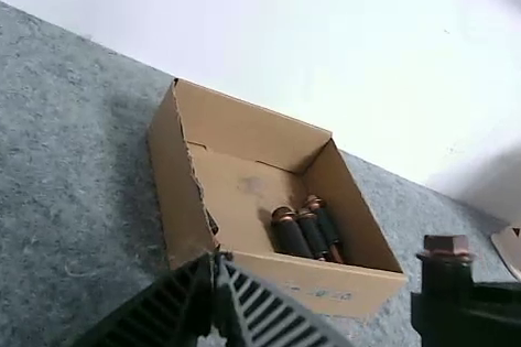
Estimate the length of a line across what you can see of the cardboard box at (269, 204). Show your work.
Actual size ≈ 17.5 cm
Edges: (153, 166), (387, 244)
Size in the image = √((387 − 153)² + (244 − 166)²) = 247 px
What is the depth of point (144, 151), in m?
0.361
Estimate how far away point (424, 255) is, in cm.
18.3
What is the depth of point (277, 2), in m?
0.427
